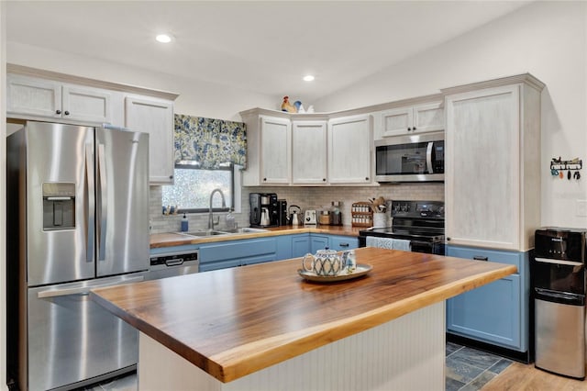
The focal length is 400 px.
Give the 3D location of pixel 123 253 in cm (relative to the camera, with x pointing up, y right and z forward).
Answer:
(-42, -123, 289)

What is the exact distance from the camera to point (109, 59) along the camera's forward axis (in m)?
3.57

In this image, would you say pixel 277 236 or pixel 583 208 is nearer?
pixel 583 208

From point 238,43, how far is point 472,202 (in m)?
2.48

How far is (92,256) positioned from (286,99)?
114 inches

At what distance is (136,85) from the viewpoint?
11.5 feet

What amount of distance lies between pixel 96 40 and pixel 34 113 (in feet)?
2.63

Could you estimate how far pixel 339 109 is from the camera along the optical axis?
495 centimetres

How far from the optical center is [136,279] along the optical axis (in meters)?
2.96

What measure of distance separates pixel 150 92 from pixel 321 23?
1.61 m

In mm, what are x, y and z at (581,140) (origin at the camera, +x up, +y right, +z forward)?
(436, 2305, 3184)

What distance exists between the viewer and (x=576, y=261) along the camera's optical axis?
9.45ft

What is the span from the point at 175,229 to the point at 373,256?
2366 mm

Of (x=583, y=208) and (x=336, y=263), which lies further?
(x=583, y=208)

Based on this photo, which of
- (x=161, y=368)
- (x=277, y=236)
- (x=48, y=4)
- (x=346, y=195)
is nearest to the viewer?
(x=161, y=368)

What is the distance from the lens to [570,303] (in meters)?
2.90

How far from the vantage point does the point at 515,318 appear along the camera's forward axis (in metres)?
3.11

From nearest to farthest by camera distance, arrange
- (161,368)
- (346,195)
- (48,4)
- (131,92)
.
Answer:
(161,368)
(48,4)
(131,92)
(346,195)

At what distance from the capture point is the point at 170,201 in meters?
4.04

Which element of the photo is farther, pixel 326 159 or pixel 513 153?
pixel 326 159

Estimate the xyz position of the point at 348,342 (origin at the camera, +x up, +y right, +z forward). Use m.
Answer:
(-0.60, 0.22, 1.63)

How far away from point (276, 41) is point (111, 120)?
1610 mm

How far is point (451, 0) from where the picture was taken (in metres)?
3.24
